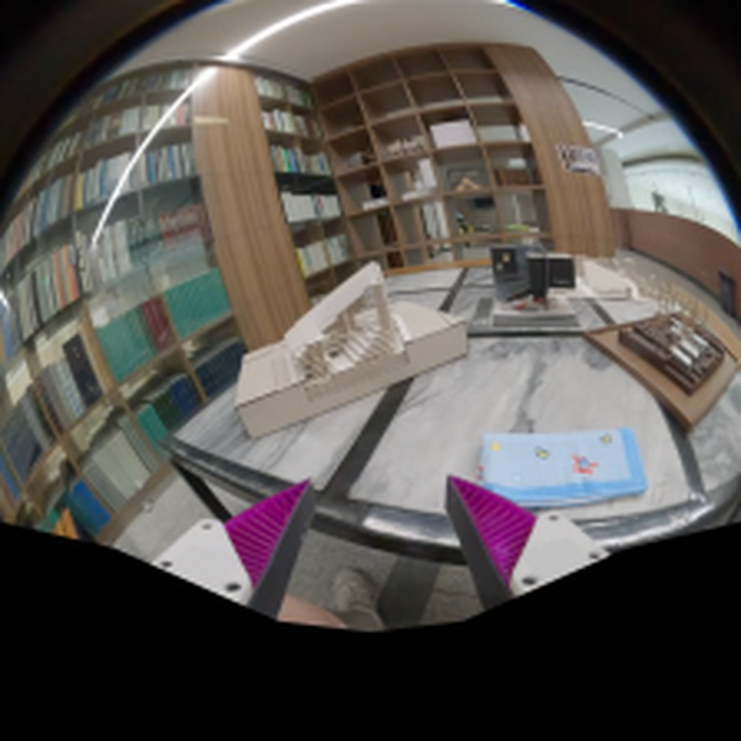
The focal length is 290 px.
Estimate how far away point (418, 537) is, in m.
0.302
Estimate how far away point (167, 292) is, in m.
1.236
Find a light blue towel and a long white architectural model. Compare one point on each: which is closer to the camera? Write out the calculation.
Light blue towel: at (590, 468), depth ≈ 28.4 cm
Long white architectural model: at (355, 342), depth ≈ 64.7 cm
Depths: 28.4 < 64.7
Answer: light blue towel
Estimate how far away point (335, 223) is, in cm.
289.6
